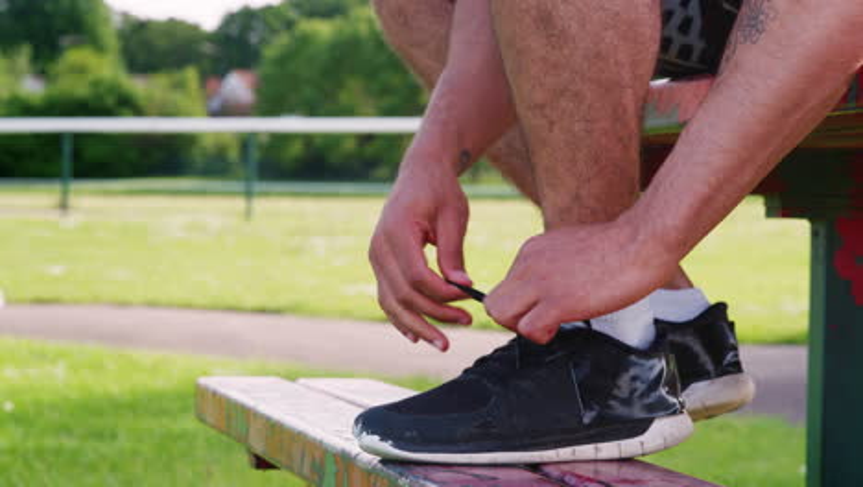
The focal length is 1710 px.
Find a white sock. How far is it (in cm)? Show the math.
Position in the image: (627, 325)
Edges: (563, 325), (655, 329)
Size in pixels = sqrt((655 - 563)^2 + (329 - 325)^2) = 92 px
Physical size ≈ 8.3 cm
Distance from the camera = focal length * physical size / size in pixels = 1710 * 8.3 / 92 = 154.3 cm
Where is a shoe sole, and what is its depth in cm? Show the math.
Position in the image: (600, 451)
Edges: (360, 447), (688, 436)
Size in pixels = sqrt((688 - 360)^2 + (447 - 436)^2) = 328 px
Physical size ≈ 28.8 cm
Distance from the camera = focal length * physical size / size in pixels = 1710 * 28.8 / 328 = 150.1 cm
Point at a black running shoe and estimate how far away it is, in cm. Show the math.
Position in the image: (539, 406)
Edges: (354, 432), (675, 388)
Size in pixels = sqrt((675 - 354)^2 + (432 - 388)^2) = 324 px
Physical size ≈ 28.2 cm
Distance from the camera = focal length * physical size / size in pixels = 1710 * 28.2 / 324 = 148.8 cm
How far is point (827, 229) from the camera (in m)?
1.94
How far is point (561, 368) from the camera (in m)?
1.49
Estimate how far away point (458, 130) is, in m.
1.71
